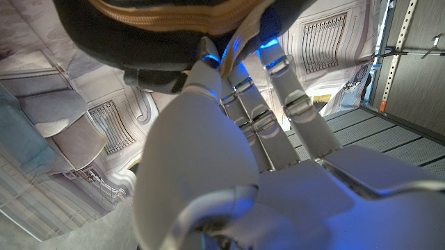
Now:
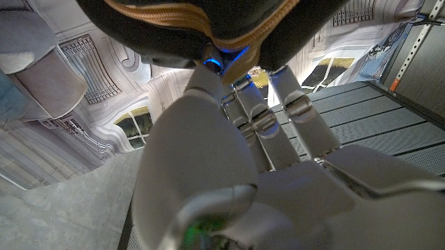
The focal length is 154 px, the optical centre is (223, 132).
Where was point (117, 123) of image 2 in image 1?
[129, 168]
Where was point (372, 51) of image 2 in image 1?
[345, 86]
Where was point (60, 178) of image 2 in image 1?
[73, 226]
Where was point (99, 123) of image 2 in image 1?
[115, 170]
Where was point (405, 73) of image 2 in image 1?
[389, 95]
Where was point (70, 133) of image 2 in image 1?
[88, 182]
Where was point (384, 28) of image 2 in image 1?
[349, 70]
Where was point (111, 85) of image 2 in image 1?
[127, 137]
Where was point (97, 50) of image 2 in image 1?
[118, 111]
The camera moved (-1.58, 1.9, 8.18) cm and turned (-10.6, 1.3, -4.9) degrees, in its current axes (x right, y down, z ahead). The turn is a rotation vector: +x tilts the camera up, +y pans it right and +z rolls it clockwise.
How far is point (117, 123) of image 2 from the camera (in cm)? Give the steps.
Same point in image 1: (129, 168)
Lens distortion: small
With the camera's turn undone = (129, 168) rotated by (10.6, -1.3, 4.9) degrees = (125, 131)
Shift in x = 125 - 117 = 8 px, too small to triangulate
Depth ~ 69.8 cm
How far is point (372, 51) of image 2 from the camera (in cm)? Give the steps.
Same point in image 1: (345, 86)
Lens distortion: small, but non-square pixels can throw off triangulation
Depth ~ 63.7 cm
